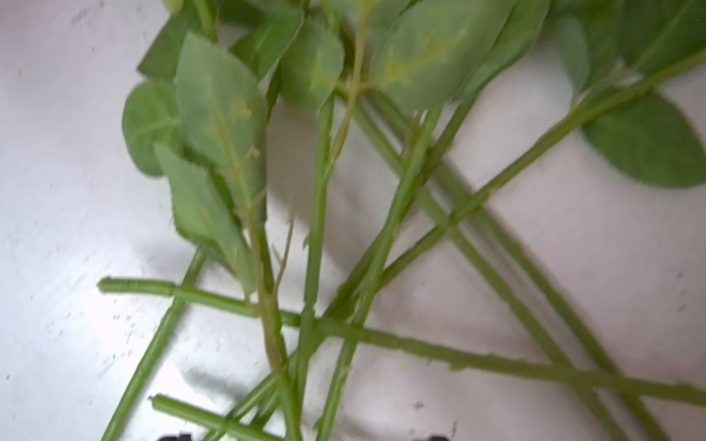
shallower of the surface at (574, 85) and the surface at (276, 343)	The surface at (276, 343).
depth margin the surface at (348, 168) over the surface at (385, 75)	3 cm.
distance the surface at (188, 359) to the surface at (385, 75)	13 cm.
